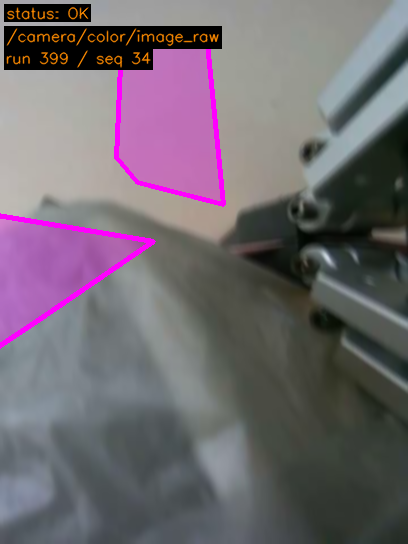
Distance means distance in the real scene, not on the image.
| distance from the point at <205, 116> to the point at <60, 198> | 32.6 cm. |
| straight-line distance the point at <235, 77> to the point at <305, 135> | 14.1 cm. |
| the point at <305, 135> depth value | 53.1 cm. |
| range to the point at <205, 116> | 54.0 cm. |
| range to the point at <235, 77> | 49.9 cm. |
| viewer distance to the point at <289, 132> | 53.4 cm. |
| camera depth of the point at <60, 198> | 67.6 cm. |
